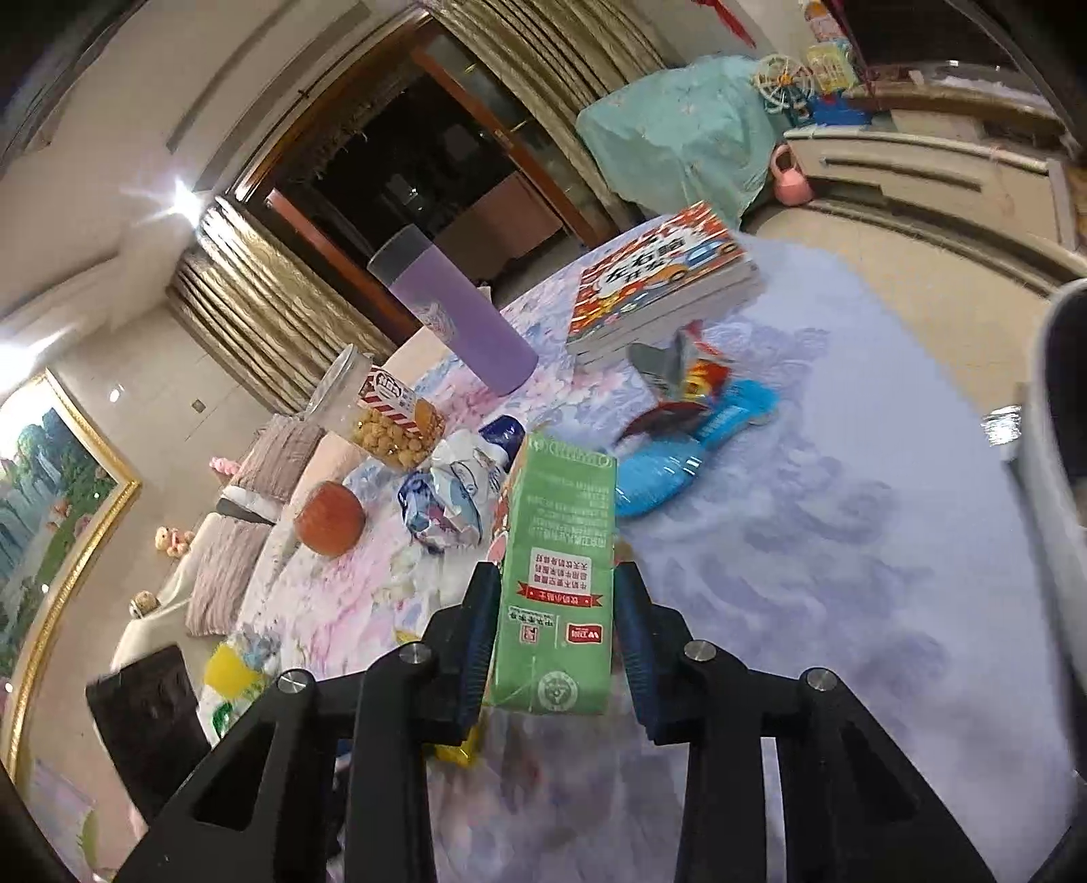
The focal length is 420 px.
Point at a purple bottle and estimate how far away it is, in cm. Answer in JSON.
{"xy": [413, 267], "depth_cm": 33.9}
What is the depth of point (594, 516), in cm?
12.5
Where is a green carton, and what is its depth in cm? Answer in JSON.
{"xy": [552, 544], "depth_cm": 11.4}
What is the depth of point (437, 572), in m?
0.29
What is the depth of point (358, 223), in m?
2.88
